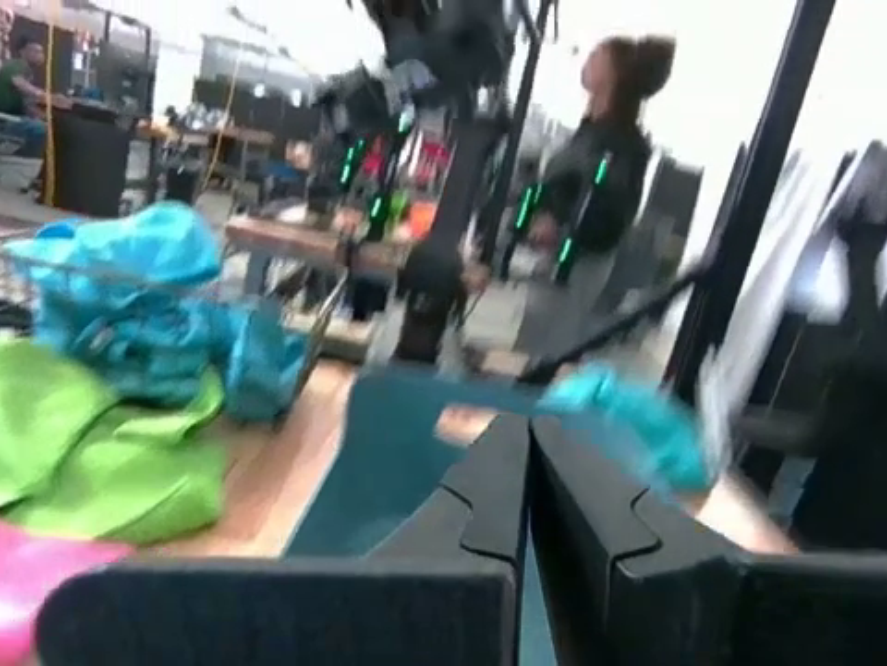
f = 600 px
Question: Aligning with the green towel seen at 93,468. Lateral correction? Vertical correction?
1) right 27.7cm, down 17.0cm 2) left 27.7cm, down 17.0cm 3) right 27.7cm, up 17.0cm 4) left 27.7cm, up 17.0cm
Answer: 2

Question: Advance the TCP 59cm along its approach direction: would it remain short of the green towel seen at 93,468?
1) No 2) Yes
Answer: 1

